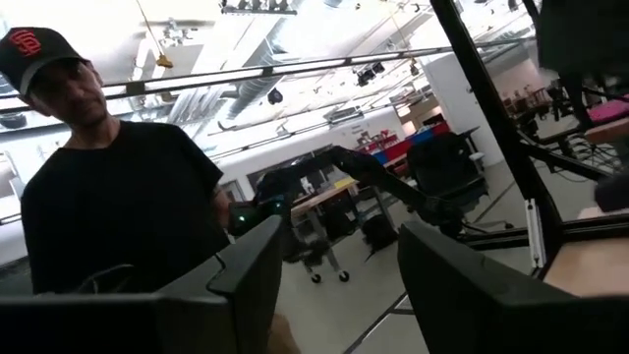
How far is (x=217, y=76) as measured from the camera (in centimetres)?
285.2

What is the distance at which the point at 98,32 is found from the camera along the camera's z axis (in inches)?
107.69

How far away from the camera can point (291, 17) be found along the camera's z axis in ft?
9.68

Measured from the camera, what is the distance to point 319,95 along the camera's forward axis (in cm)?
537.4

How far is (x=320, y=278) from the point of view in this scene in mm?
4062

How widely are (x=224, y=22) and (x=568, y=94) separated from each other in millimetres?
2485

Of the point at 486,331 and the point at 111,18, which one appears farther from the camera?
the point at 111,18

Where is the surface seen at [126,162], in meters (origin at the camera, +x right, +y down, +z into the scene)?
(-0.480, -0.031, 0.815)

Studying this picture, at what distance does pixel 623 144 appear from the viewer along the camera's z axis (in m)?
1.54

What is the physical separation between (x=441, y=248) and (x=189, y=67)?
3.57m

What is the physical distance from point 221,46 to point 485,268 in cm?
325.1

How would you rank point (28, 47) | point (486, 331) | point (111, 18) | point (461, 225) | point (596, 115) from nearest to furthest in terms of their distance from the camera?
1. point (486, 331)
2. point (28, 47)
3. point (461, 225)
4. point (596, 115)
5. point (111, 18)

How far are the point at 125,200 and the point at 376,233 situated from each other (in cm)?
377.8

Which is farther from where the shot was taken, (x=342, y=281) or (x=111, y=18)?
(x=342, y=281)

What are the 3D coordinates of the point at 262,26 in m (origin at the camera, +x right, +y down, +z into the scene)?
(-0.451, -1.340, 2.868)

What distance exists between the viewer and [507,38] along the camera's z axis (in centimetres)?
453.4

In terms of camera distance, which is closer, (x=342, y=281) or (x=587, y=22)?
(x=587, y=22)

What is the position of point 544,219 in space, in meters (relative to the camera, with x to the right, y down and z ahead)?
(0.503, 0.098, 0.686)

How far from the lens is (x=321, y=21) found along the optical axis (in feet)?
11.07

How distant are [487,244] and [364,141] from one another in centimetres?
462.1

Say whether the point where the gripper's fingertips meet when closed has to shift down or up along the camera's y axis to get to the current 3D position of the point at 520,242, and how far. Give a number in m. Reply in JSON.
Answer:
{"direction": "down", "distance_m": 0.141}

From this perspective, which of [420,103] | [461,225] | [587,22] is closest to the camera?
[587,22]

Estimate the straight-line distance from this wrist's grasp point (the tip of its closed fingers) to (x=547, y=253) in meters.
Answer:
0.73

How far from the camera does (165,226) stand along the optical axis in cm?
79.6

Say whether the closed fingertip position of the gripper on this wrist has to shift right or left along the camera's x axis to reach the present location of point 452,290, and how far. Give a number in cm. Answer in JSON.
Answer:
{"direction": "right", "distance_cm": 2.1}

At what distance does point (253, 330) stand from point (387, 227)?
4306 mm

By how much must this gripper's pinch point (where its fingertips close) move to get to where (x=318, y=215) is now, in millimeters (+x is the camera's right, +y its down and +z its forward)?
(64, 499, 3935)
